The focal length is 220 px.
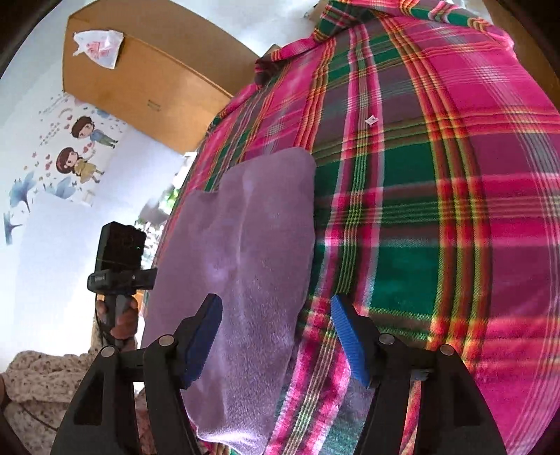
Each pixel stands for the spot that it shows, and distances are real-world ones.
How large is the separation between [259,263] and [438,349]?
115 mm

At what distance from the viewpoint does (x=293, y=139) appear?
23.1 centimetres

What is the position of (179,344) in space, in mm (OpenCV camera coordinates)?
(-39, 41, 71)

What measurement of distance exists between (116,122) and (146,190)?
26.22 inches

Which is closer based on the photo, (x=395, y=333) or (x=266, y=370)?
(x=395, y=333)

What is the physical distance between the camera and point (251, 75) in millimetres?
1069

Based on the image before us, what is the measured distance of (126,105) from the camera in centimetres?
100.0

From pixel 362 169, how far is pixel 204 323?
0.468 ft

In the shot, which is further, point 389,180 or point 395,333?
point 389,180

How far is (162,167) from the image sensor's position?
4.819 feet

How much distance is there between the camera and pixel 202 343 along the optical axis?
8.2cm

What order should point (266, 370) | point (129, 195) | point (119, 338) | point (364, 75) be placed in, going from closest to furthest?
point (266, 370) → point (364, 75) → point (119, 338) → point (129, 195)

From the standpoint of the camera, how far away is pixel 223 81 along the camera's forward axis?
3.048 ft

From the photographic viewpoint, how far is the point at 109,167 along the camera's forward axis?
1163mm

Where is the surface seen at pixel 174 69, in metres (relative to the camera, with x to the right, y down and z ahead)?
(-0.551, -0.903, 0.771)

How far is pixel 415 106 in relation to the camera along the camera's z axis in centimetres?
12.4

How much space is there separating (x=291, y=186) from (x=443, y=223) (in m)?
0.106

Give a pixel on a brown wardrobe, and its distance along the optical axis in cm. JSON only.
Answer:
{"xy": [140, 95], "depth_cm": 92.0}
